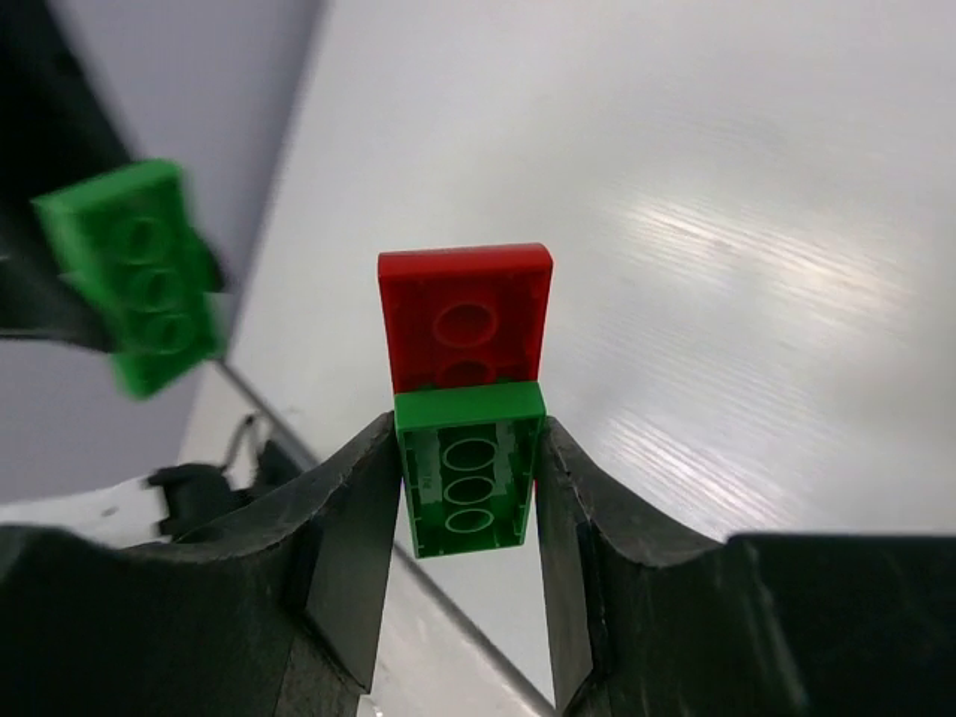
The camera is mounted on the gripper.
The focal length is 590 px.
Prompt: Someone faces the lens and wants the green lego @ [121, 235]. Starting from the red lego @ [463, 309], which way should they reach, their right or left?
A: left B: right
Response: B: right

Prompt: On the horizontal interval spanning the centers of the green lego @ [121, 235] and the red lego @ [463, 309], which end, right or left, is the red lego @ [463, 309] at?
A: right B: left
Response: A: right

